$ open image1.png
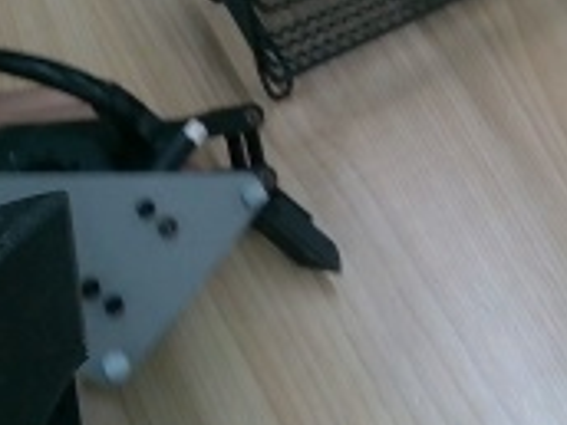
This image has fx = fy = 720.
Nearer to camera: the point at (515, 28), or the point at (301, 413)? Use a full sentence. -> Of the point at (515, 28) and the point at (301, 413), the lower depth value goes to the point at (301, 413).
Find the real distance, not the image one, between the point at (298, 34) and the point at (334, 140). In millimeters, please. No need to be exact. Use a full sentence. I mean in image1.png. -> The actual distance between the point at (298, 34) and the point at (334, 140) is close to 57 millimeters.
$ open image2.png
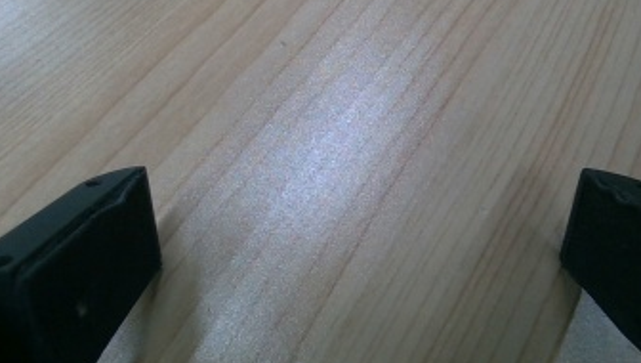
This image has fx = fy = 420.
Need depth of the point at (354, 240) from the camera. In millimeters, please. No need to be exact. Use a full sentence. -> Measured from the camera, the point at (354, 240) is 99 millimeters away.
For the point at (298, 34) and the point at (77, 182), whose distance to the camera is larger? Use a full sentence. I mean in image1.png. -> Of the pair the point at (298, 34) and the point at (77, 182), the one farther out is the point at (298, 34).
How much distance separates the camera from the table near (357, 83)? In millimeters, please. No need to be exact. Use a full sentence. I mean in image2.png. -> Along the camera's viewing axis, the table near (357, 83) is 116 millimeters out.
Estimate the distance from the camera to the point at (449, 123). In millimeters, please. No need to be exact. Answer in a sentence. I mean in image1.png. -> The distance from the camera to the point at (449, 123) comes out to 306 millimeters.
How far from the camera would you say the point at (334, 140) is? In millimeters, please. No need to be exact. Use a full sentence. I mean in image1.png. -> The estimated depth of the point at (334, 140) from the camera is 309 millimeters.
